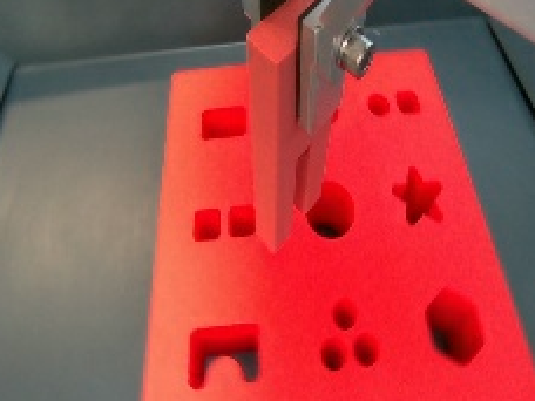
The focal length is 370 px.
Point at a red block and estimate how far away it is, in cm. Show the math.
Pixel: (388, 317)
Endpoints: (155, 273), (492, 243)
Size in pixels = √((492 - 155)² + (273 - 243)²) = 338 px
True size ≈ 22.6 cm
Depth = focal length × true size / size in pixels = 370 × 22.6 / 338 = 24.7 cm
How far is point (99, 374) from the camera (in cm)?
26.0
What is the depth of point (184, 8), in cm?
38.3
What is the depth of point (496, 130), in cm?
35.2
